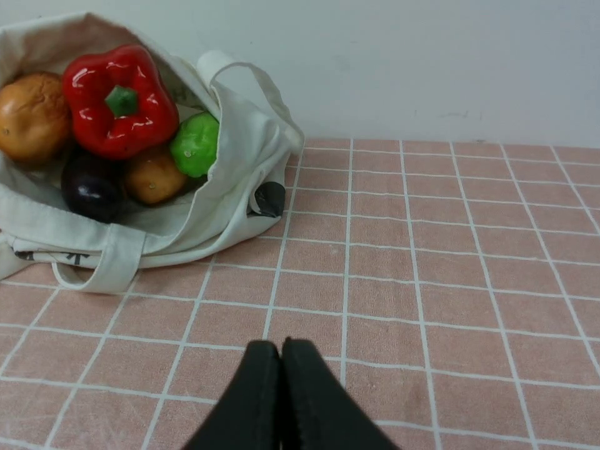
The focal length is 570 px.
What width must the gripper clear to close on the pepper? Approx. 6.9 centimetres
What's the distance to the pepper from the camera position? Approx. 40.0 centimetres
